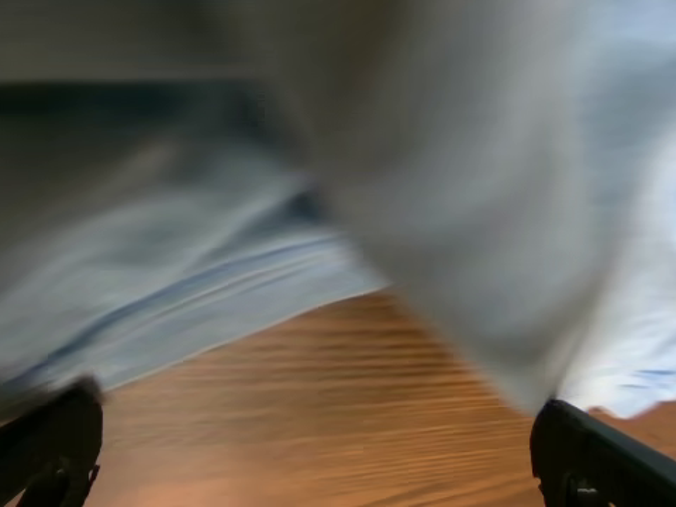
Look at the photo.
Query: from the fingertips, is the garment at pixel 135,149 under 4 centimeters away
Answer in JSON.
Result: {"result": false}
